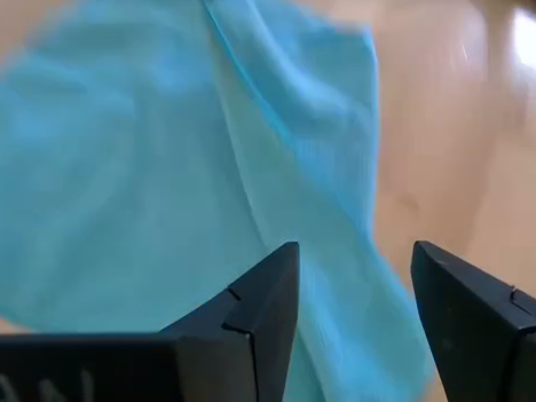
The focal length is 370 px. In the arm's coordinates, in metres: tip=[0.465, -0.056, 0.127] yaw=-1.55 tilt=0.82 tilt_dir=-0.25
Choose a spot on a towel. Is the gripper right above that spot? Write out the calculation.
Towel: pixel (121, 173)
Spot straight below the gripper: (280, 316)
Gap right in the picture ≈ -0.100 m
Gap up in the picture ≈ 0.081 m
Picture right, in the arm's axes = (cos(yaw), sin(yaw)) = (cos(-1.55), sin(-1.55)) = (0.021, -1.000)
Picture up, in the arm's axes = (-sin(yaw), cos(yaw)) = (1.000, 0.021)
Move = gap right × picture right + gap up × picture up = -0.100 × (0.021, -1.000) + 0.081 × (1.000, 0.021) = (0.079, 0.102) m
Goal = tip + move = (0.465, -0.056) + (0.079, 0.102) = (0.544, 0.046) m
Length of the move = √(0.079² + 0.102²) = 0.129 m
Lined up (within 0.02 m)? 0.129 ≥ 0.02, so no
